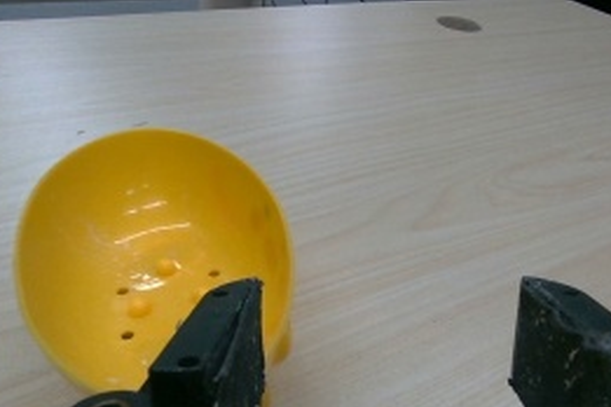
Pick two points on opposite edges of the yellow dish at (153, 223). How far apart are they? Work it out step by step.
Actual size ≈ 7.8 cm
Opposite edges: (17, 281), (286, 231)
Size in the image = √((286 − 17)² + (281 − 231)²) = 274 px
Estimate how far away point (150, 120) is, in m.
0.311
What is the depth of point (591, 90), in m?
0.449
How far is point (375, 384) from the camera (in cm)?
18.8
